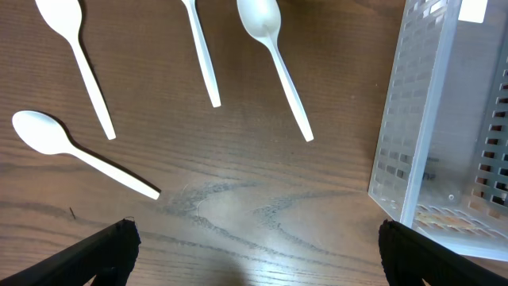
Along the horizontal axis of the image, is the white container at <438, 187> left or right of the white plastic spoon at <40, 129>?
Right.

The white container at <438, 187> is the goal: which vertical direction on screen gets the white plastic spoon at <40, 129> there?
Down.

